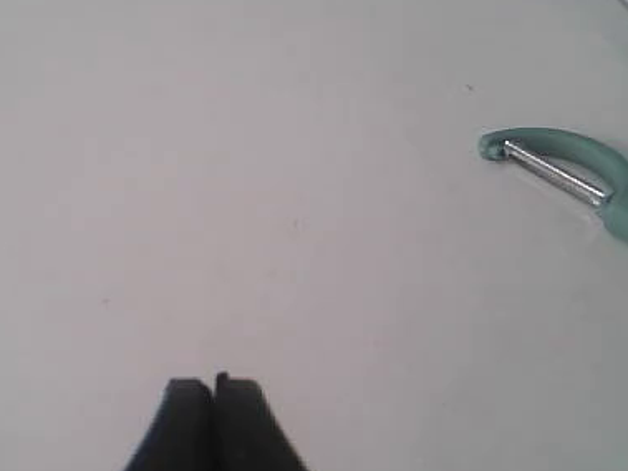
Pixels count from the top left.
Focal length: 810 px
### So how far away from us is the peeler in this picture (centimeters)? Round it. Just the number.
32

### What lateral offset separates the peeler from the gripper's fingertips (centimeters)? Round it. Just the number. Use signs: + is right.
16

